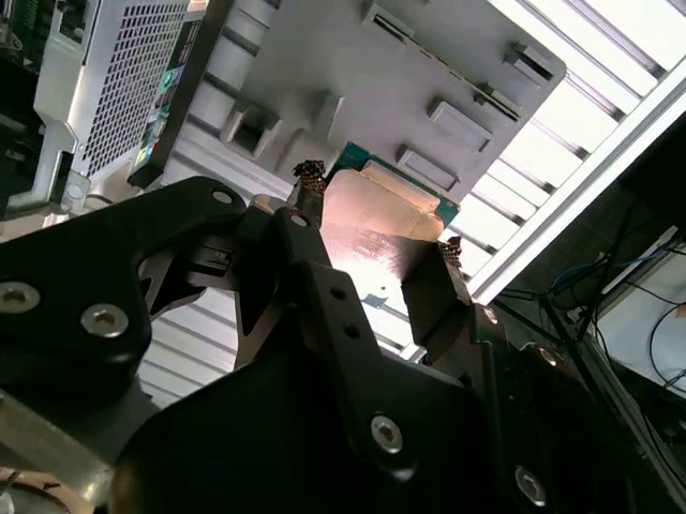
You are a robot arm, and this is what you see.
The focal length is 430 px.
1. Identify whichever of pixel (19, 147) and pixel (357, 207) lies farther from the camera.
pixel (19, 147)
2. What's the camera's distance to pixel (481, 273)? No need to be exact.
45 cm
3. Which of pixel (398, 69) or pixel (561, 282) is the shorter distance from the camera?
pixel (398, 69)
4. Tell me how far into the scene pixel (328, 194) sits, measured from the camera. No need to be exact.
14 cm
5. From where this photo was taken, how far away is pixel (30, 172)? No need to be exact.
32 cm
